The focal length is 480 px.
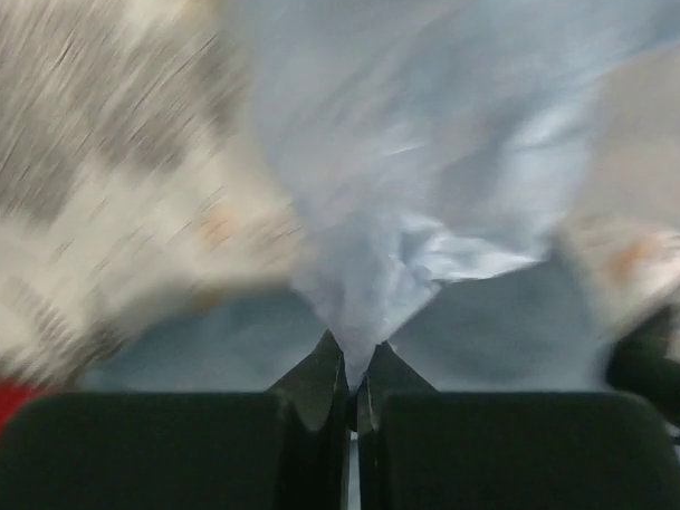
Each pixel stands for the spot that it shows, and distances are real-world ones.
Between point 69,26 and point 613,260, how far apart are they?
44.1 centimetres

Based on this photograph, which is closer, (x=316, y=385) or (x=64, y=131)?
(x=316, y=385)

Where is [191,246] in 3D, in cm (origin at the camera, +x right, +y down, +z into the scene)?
(-6.9, -0.4, 22.8)

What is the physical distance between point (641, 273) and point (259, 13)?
1.428 ft

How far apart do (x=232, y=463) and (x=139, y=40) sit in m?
0.210

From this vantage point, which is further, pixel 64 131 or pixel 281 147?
pixel 281 147

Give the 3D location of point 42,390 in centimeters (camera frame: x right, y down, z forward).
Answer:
(-12.5, 5.7, 20.6)

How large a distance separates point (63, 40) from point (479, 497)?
21.6cm

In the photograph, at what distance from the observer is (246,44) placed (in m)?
0.221

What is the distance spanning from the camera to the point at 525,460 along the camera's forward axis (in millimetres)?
30

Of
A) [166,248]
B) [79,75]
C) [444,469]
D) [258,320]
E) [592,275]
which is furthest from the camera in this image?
[592,275]

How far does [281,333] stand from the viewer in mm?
246

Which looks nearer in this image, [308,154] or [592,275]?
[308,154]

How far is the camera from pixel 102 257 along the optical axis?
20.9 centimetres

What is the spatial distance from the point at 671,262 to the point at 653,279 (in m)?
0.035

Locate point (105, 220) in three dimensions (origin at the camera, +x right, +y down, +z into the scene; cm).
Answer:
(-9.9, -1.5, 20.7)

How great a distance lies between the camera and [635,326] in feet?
1.539

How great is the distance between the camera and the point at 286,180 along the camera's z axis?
24.3cm

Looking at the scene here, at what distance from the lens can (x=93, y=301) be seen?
0.692 ft

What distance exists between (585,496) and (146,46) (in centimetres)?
22.1

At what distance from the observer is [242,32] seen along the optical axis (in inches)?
8.63

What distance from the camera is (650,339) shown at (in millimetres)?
470

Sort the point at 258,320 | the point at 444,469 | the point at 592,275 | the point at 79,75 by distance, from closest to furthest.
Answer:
the point at 444,469 < the point at 79,75 < the point at 258,320 < the point at 592,275
